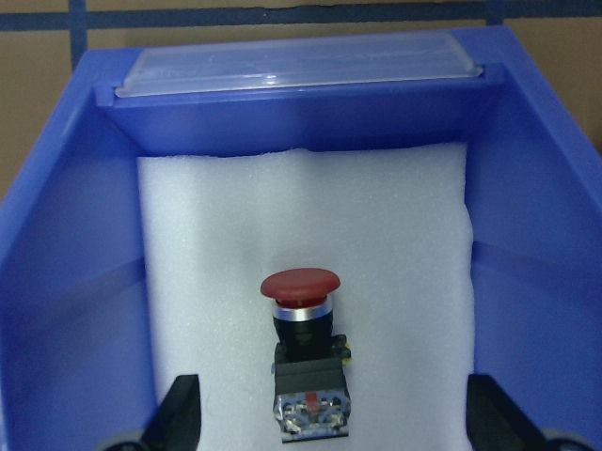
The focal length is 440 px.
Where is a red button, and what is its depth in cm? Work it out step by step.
Pixel: (302, 287)
Edges: (261, 287), (337, 287)
Size in the image = 337 − 261 = 76 px
Physical size ≈ 3.6 cm
Distance from the camera = focal length × physical size ÷ size in the image = 440 × 3.6 ÷ 76 = 20.8 cm
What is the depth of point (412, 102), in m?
0.19
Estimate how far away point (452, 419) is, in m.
0.23
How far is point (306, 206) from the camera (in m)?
0.22
